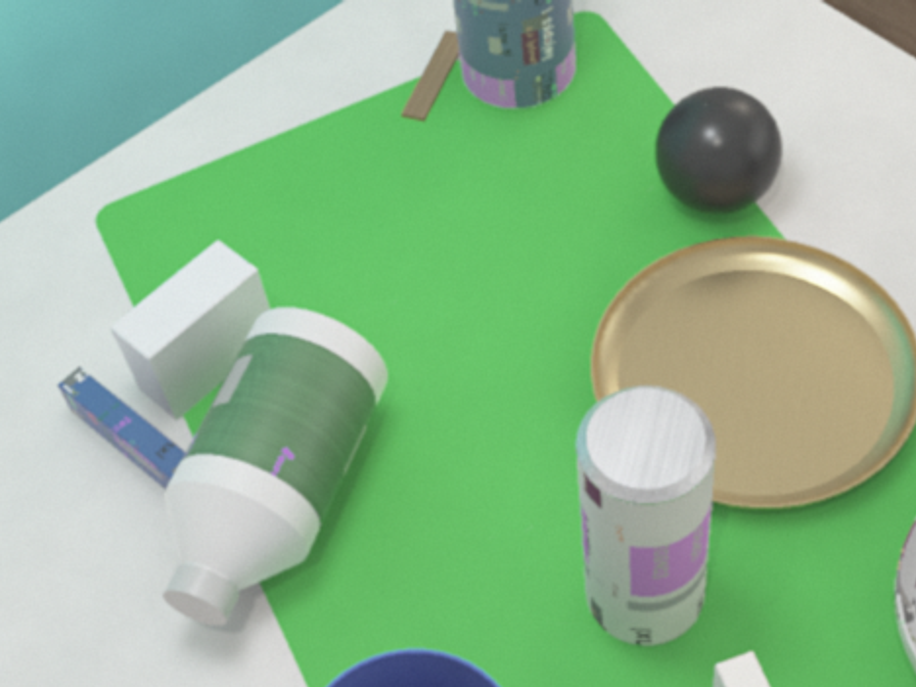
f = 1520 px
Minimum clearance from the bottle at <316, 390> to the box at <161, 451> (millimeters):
3
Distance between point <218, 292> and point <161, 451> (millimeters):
81
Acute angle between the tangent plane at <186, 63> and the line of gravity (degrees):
0
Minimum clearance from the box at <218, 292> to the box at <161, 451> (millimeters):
15
